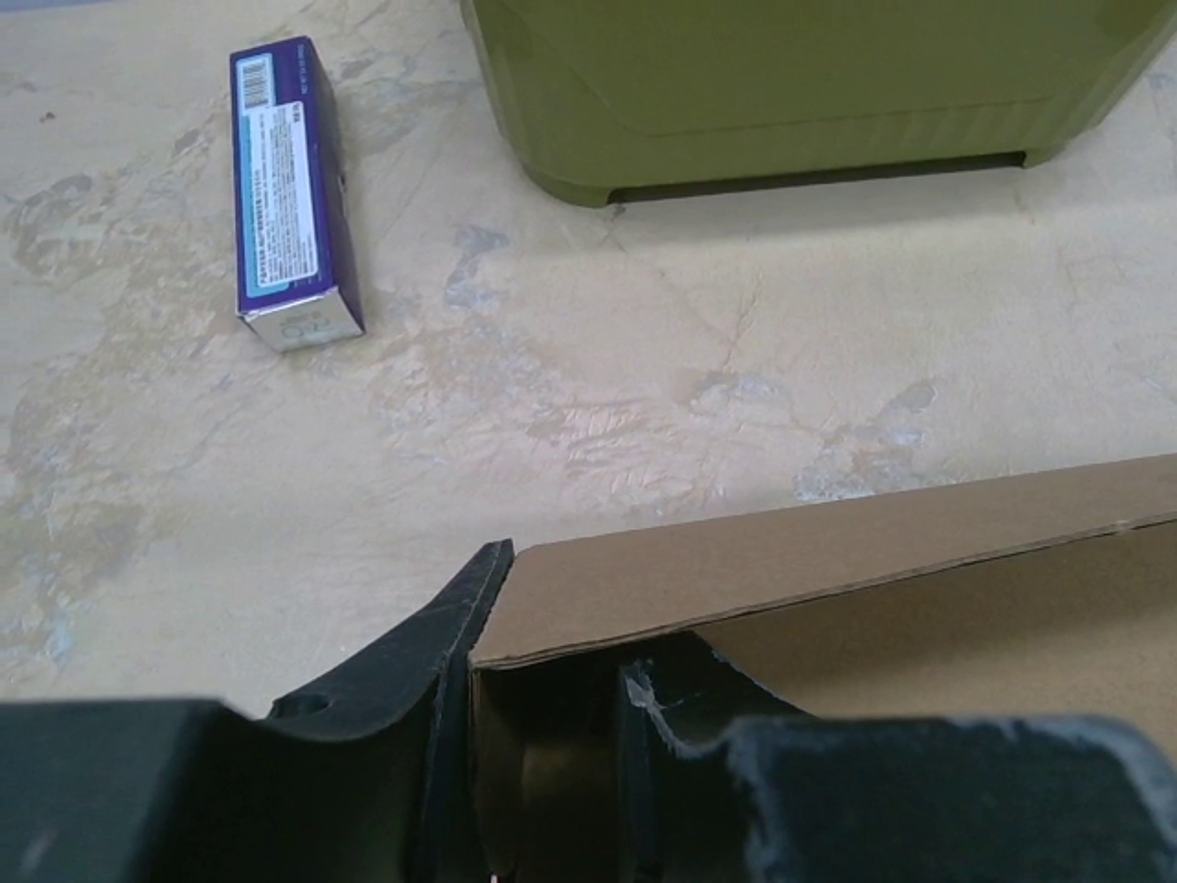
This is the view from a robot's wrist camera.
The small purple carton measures 53 millimetres across.
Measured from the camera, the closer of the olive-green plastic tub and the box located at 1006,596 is the box.
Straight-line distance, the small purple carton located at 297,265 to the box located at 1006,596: 327 millimetres.
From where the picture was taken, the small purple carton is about 348 millimetres away.
